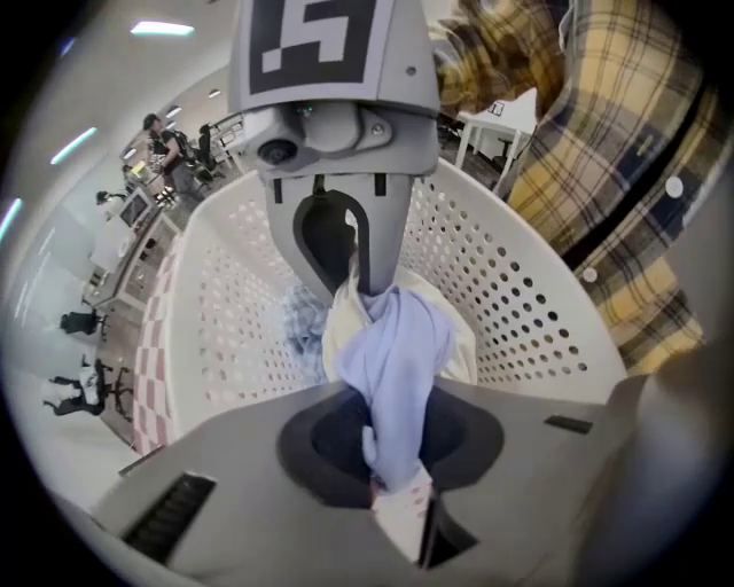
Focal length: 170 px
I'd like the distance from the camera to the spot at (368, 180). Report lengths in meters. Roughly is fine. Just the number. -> 0.08
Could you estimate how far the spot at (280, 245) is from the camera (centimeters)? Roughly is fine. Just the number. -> 11
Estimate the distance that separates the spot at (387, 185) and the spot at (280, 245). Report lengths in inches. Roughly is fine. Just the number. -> 3
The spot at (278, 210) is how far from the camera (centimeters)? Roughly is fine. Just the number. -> 10
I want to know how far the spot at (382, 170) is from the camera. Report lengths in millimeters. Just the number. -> 77
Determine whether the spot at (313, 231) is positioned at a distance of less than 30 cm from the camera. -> Yep.
